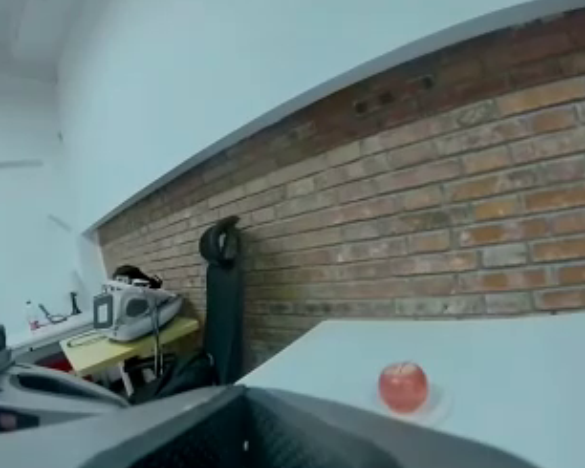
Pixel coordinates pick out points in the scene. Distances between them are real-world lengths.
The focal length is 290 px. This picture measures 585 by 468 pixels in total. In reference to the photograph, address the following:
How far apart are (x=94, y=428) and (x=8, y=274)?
242.4 cm

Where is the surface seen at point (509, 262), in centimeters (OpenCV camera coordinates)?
(53.0, 6.4, 62.3)

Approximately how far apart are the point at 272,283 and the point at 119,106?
1214mm

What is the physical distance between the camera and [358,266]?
0.85 m

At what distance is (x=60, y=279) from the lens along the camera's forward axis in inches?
69.34

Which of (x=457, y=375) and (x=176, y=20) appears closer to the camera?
(x=457, y=375)

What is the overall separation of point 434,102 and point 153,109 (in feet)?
3.51

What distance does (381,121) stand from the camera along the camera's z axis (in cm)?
76.3

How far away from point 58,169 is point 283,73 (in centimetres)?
218.8

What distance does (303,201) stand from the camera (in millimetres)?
938

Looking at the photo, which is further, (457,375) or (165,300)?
(165,300)

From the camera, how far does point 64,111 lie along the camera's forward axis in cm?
186.8

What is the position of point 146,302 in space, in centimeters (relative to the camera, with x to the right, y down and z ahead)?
(-59.9, 28.2, 107.8)

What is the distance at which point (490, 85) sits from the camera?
0.60 m

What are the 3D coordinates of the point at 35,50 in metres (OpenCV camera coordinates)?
(-2.169, -1.641, 1.714)

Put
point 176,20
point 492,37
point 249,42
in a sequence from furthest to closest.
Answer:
1. point 176,20
2. point 249,42
3. point 492,37

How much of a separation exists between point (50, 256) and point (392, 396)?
7.827 ft

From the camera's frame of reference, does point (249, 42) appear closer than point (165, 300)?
Yes

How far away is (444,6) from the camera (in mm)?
509

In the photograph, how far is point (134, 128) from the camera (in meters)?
1.22

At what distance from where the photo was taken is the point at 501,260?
63.2 centimetres

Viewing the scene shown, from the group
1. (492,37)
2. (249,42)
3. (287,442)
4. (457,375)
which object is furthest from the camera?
(249,42)

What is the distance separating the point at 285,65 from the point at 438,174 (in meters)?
0.50
